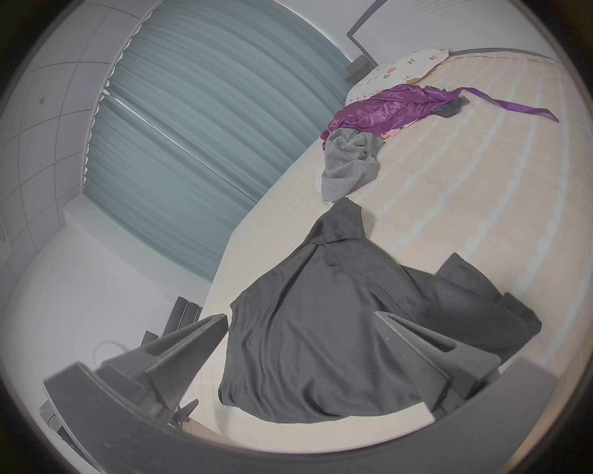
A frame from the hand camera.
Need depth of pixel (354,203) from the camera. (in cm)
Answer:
26.2 centimetres
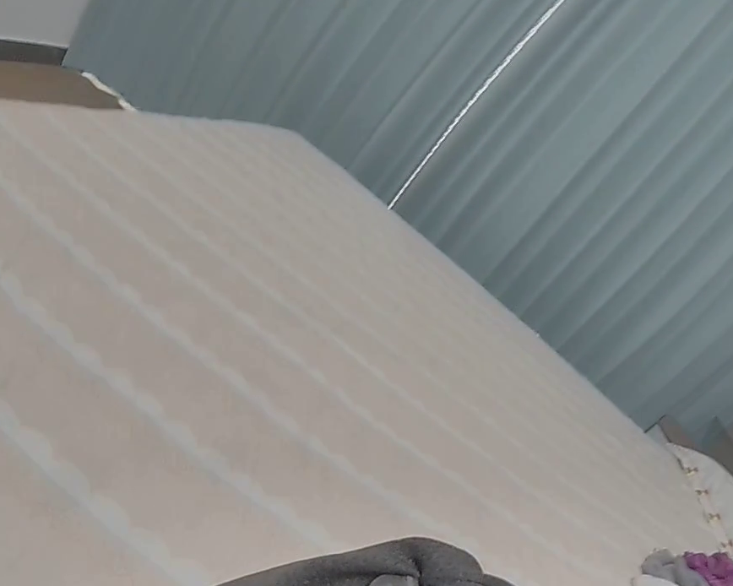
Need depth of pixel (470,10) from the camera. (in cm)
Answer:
126.1 centimetres
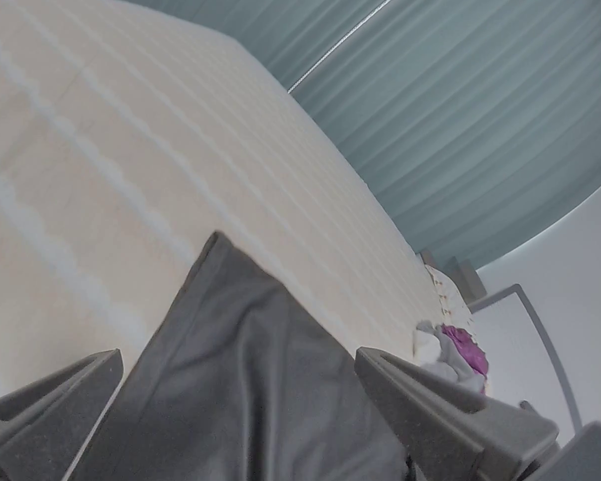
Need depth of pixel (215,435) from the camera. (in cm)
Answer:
13.2 centimetres
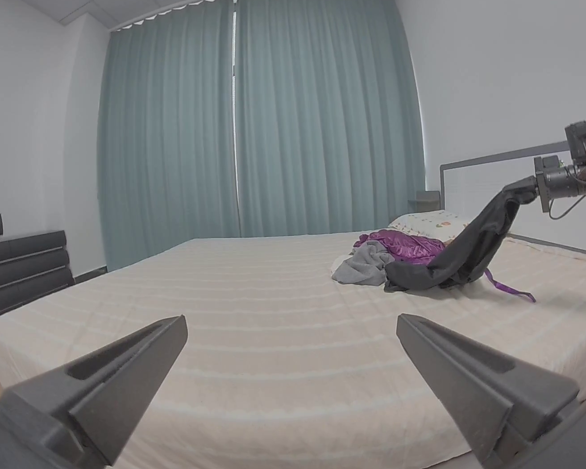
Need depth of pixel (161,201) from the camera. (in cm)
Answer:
202.1 centimetres
